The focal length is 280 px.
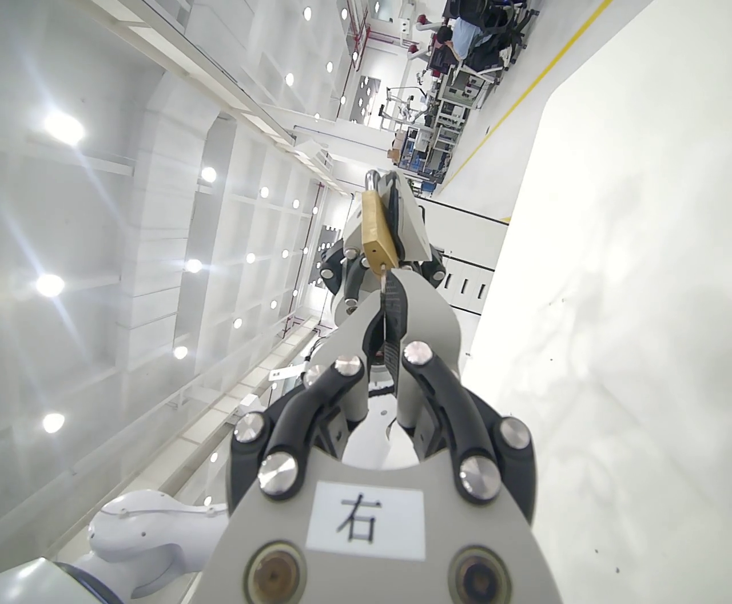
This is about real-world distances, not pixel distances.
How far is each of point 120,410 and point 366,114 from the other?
743.1 centimetres

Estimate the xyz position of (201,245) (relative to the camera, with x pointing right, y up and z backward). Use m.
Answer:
(-2.875, 0.689, -4.438)

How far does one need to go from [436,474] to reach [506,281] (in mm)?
480

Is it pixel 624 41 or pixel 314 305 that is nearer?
pixel 624 41

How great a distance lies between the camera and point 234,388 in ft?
18.748

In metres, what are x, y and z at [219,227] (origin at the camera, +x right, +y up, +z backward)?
(-2.659, 1.030, -4.618)

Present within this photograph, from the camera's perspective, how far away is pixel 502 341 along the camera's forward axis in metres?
0.442

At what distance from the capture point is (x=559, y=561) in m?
0.222

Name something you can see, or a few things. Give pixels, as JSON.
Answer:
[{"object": "thin silvery metal key", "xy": [389, 285]}]

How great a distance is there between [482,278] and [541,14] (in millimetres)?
3315

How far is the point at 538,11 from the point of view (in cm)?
294.3

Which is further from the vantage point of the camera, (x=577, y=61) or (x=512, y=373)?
(x=577, y=61)

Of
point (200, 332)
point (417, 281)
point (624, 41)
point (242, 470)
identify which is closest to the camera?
point (242, 470)

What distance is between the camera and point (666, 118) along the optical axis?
0.728ft

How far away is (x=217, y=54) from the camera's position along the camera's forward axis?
11.618 feet

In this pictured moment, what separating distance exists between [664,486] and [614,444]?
48 mm

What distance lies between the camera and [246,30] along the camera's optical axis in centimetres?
382.2

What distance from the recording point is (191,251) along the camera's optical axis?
436.4 centimetres
